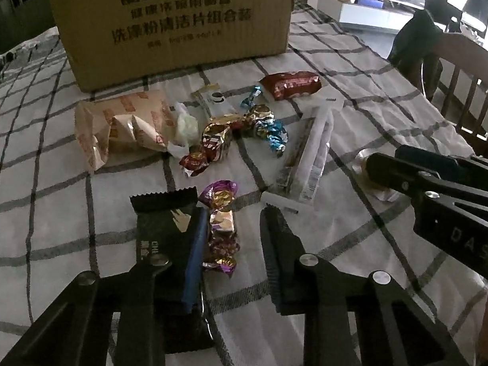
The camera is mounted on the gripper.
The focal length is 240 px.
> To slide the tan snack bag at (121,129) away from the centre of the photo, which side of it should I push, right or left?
right
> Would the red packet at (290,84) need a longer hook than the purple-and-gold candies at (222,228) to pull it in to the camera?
yes
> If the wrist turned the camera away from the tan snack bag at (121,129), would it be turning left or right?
right
